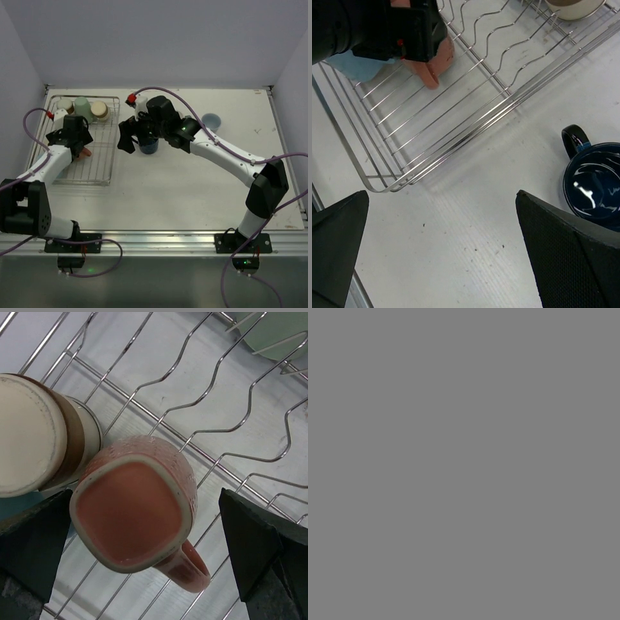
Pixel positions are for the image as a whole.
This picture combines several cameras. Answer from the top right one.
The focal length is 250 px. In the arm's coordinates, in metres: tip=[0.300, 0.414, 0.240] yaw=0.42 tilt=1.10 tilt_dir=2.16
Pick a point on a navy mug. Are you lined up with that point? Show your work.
Navy mug: pixel (604, 186)
Going straight down, the gripper lands at: (491, 199)
Offset right in the picture ≈ 0.143 m
Offset up in the picture ≈ 0.015 m
Picture right, in the arm's axes = (cos(yaw), sin(yaw)) = (cos(0.42), sin(0.42)) = (0.913, 0.408)
Picture up, in the arm's axes = (-sin(yaw), cos(yaw)) = (-0.408, 0.913)
Move = offset right × picture right + offset up × picture up = 0.143 × (0.913, 0.408) + 0.015 × (-0.408, 0.913) = (0.124, 0.072) m
New position = tip + move = (0.300, 0.414) + (0.124, 0.072) = (0.424, 0.486) m
Distance to move = √(0.124² + 0.072²) = 0.143 m
Lined up (within 0.02 m)? 0.143 ≥ 0.02, so no
